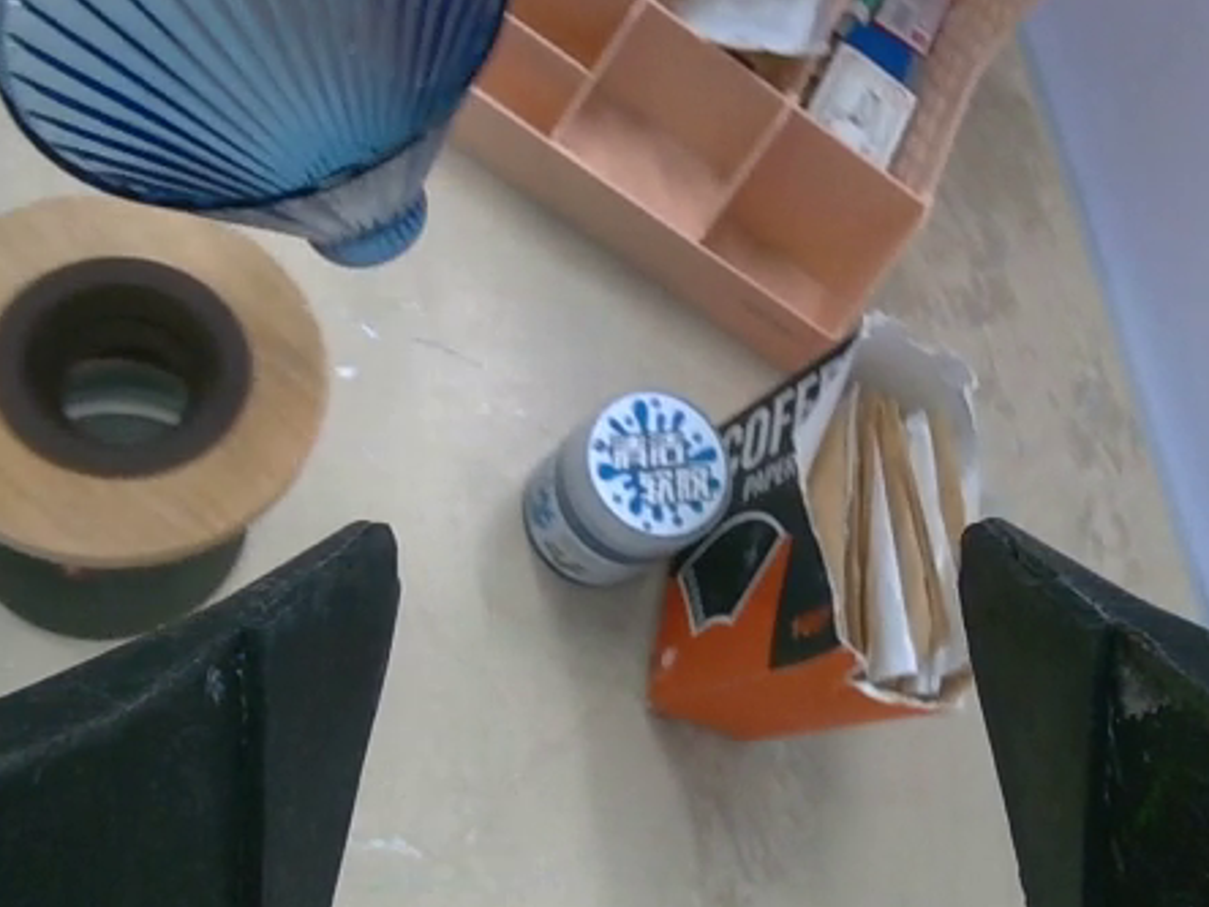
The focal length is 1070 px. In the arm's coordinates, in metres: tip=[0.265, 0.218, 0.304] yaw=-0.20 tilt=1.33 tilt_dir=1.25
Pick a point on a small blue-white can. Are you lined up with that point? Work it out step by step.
Small blue-white can: at (641, 480)
Where the gripper would land if lowered vertically: (330, 759)
Error right in the picture: about 0.091 m
Error up in the picture: about 0.100 m
Picture right, in the arm's axes = (cos(yaw), sin(yaw)) = (cos(-0.20), sin(-0.20)) = (0.980, -0.199)
Picture up, in the arm's axes = (-sin(yaw), cos(yaw)) = (0.199, 0.980)
Move = error right * picture right + error up * picture up = 0.091 * (0.980, -0.199) + 0.100 * (0.199, 0.980) = (0.109, 0.080) m
New position = tip + move = (0.265, 0.218) + (0.109, 0.080) = (0.374, 0.298) m
Distance to move = sqrt(0.109^2 + 0.080^2) = 0.135 m
Lined up (within 0.02 m)? 0.135 >= 0.02, so no
